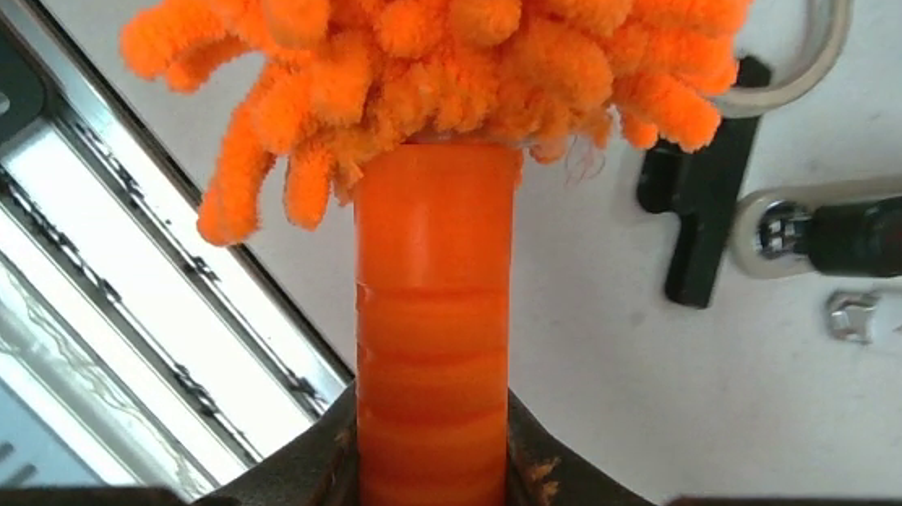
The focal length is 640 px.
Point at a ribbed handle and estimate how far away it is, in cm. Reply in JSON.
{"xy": [432, 203], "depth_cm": 8.7}
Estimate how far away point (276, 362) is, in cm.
23.9
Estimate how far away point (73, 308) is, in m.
0.22
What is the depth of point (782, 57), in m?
0.26
